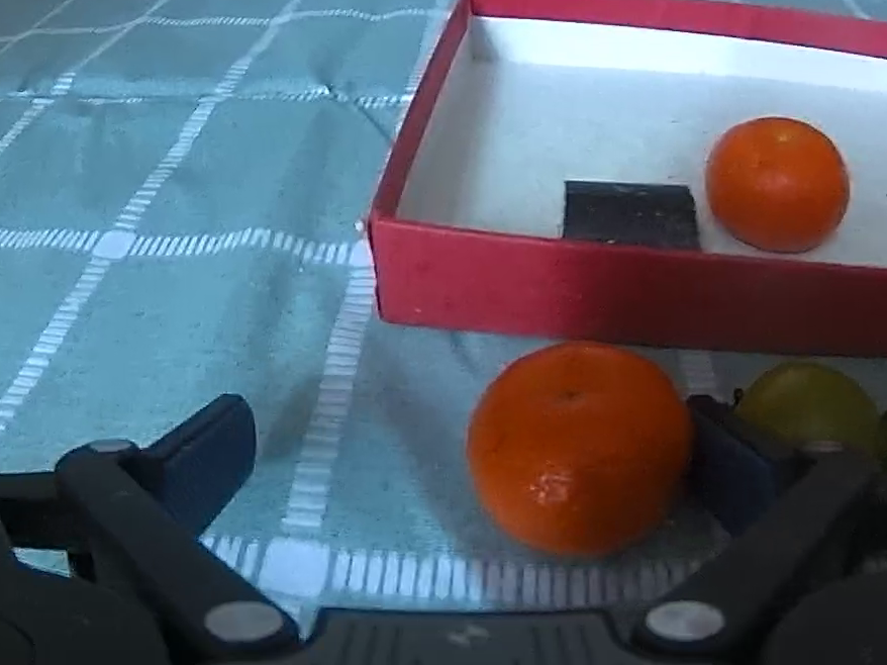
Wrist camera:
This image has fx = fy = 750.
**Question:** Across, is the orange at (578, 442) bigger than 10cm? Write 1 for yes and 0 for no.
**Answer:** 0

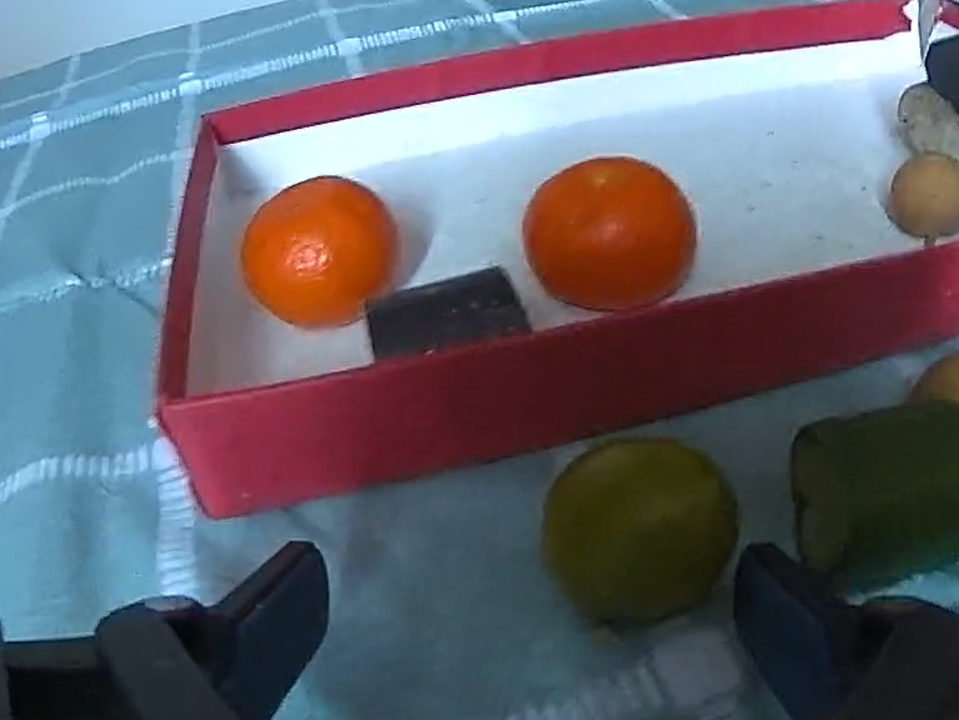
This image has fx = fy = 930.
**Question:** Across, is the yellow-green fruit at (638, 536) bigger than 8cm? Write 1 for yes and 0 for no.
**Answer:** 0

